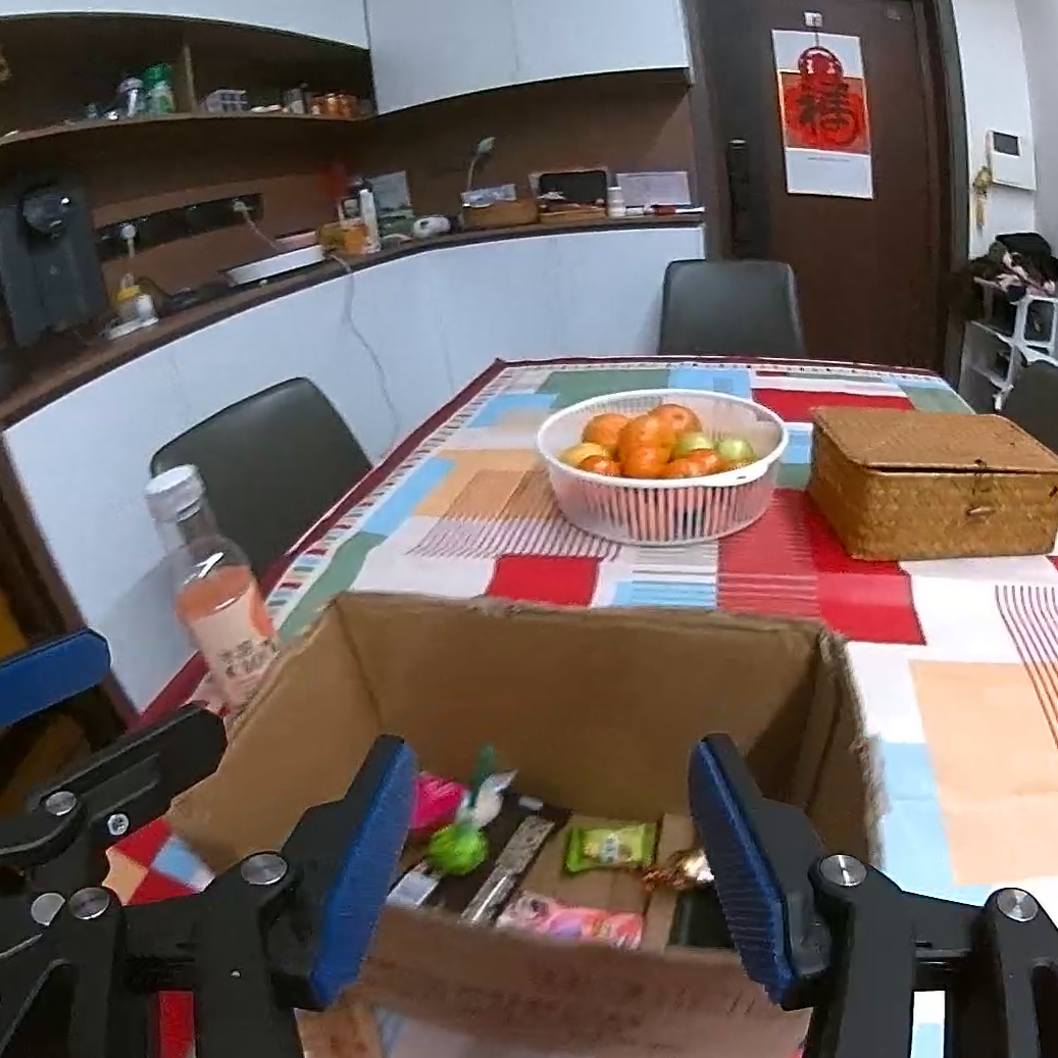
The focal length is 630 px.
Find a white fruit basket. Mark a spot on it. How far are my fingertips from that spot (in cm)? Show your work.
Where the fingertips would meet: at (557, 751), depth ≈ 12.9 cm
White fruit basket: at (664, 513), depth ≈ 54.9 cm
Forward = object depth - fingertip depth = 54.9 - 12.9 = 42.0 cm
Right of the fingertips ≈ 9.8 cm
Down from the fingertips ≈ -9.4 cm
Total distance = sqrt(forward^2 + right^2 + down^2) = sqrt(42.0^2 + 9.8^2 + (-9.4)^2) = 44.1 cm
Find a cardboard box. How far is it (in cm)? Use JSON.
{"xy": [596, 702], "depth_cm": 28.7}
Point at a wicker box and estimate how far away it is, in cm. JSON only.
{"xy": [908, 486], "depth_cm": 47.4}
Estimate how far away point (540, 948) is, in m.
0.14
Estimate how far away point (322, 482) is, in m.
0.96
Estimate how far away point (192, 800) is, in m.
0.19
